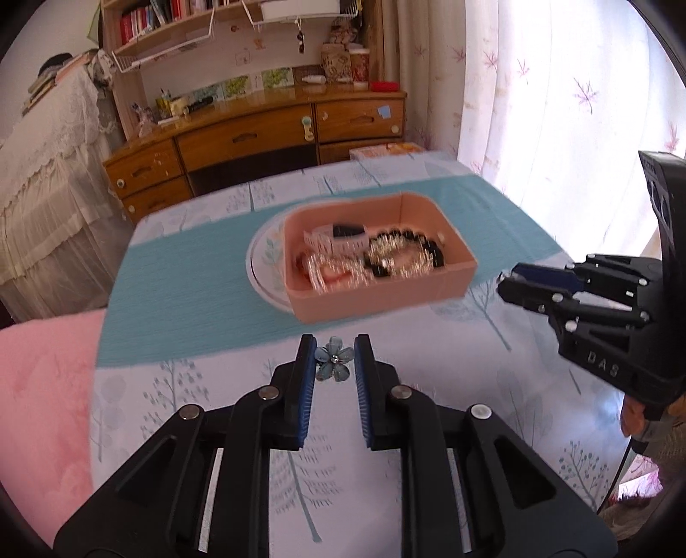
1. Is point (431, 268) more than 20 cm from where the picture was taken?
yes
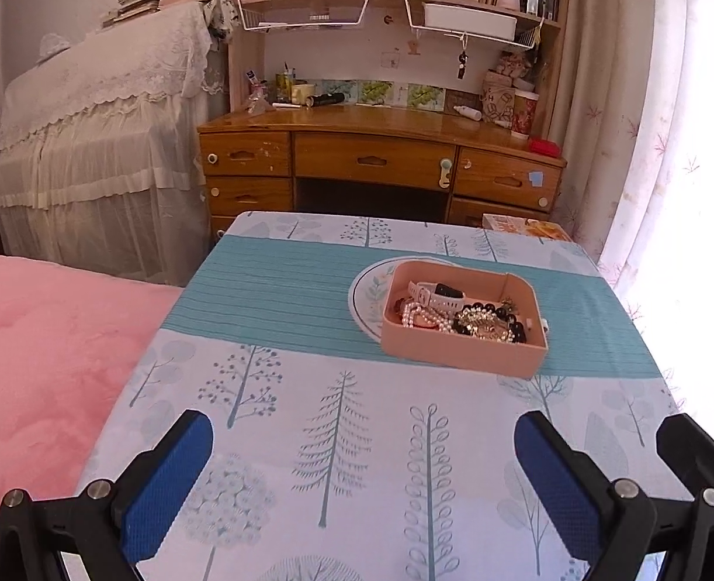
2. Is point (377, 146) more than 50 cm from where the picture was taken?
yes
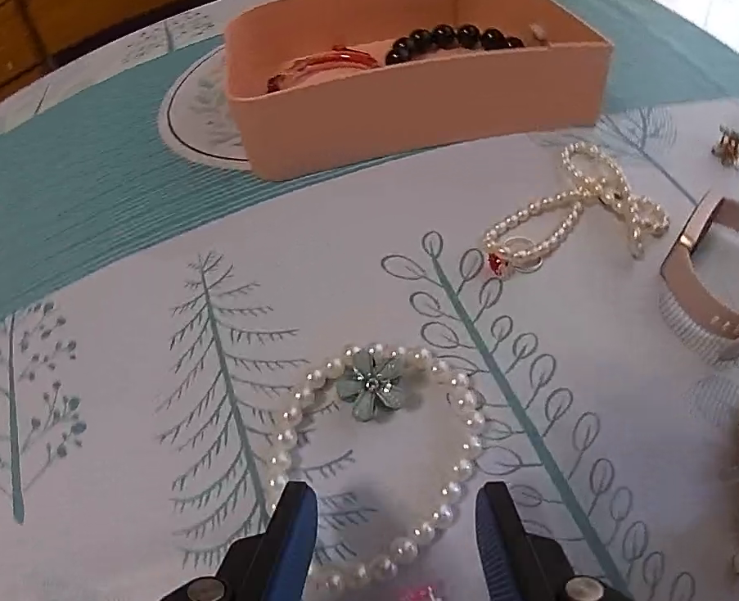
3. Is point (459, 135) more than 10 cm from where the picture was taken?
yes
